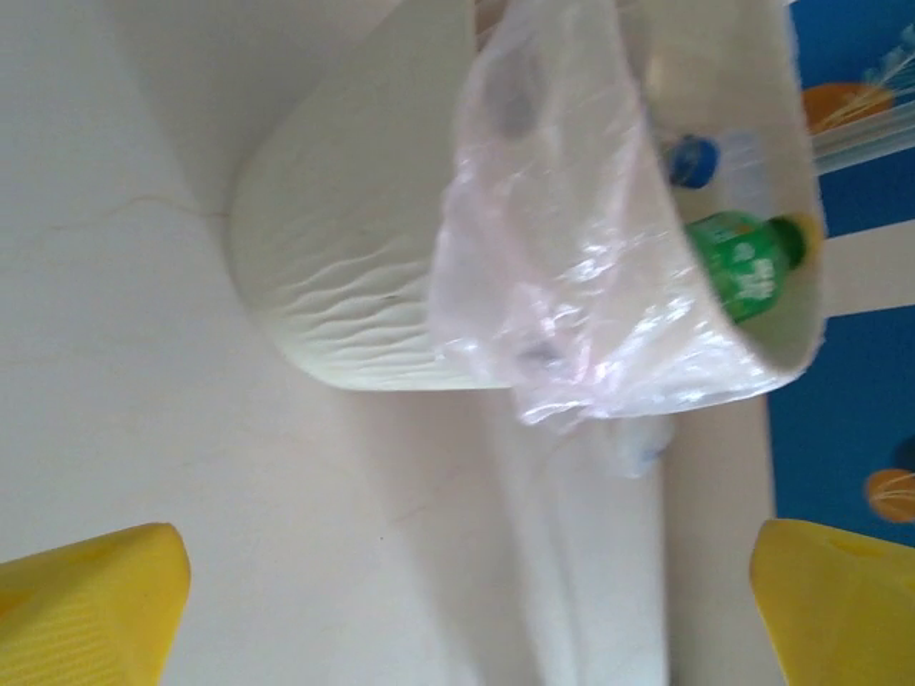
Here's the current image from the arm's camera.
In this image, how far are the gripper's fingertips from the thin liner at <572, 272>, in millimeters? 115
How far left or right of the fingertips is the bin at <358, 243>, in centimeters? left: 5.2
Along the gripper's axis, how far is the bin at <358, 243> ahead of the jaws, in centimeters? 20.0
